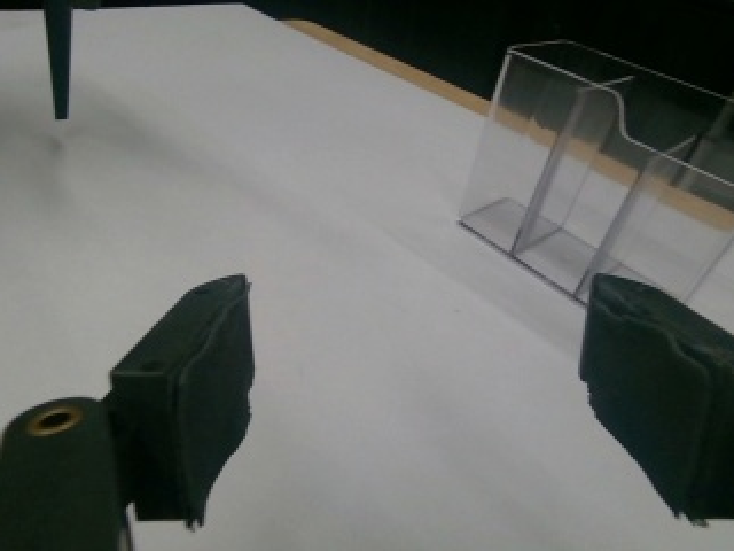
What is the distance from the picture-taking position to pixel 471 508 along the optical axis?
16.5 cm

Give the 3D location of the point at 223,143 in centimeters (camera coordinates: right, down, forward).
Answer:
(-9.6, -8.8, 33.4)

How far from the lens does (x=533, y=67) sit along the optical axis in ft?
0.757

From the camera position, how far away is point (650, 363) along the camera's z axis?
7.6 cm

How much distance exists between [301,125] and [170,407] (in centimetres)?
33.9

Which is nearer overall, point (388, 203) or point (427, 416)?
point (427, 416)

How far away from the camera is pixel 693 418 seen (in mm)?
67

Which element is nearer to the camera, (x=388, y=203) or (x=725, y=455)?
(x=725, y=455)

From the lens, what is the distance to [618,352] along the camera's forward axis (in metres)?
0.084

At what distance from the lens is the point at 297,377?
19.6 cm

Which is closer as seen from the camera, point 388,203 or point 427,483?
point 427,483

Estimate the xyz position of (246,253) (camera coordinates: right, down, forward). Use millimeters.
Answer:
(-60, -11, 249)

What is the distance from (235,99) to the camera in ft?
1.283

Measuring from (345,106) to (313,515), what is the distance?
0.340 meters

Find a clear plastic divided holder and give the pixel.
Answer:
(622, 173)

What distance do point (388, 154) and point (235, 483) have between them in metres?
0.259

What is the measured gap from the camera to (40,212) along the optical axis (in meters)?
0.248

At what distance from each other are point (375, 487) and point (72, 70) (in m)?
0.391
